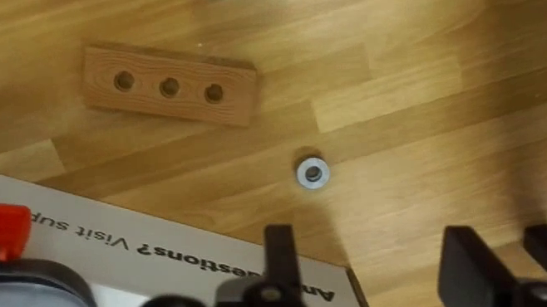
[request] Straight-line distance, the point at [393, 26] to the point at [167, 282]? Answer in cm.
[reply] It's about 22.9 cm.
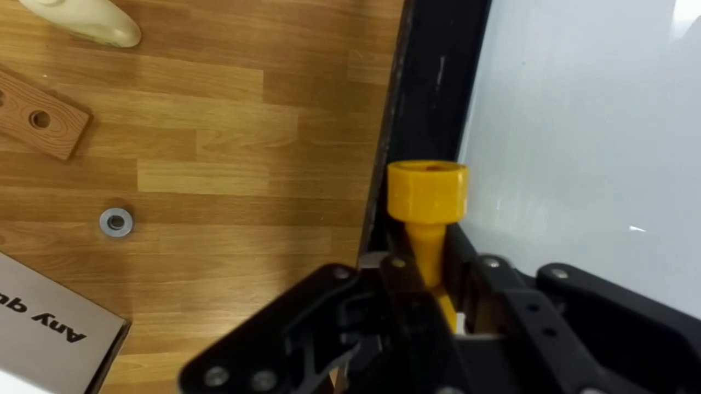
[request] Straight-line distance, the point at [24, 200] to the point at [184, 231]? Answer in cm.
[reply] It's about 11.6 cm.
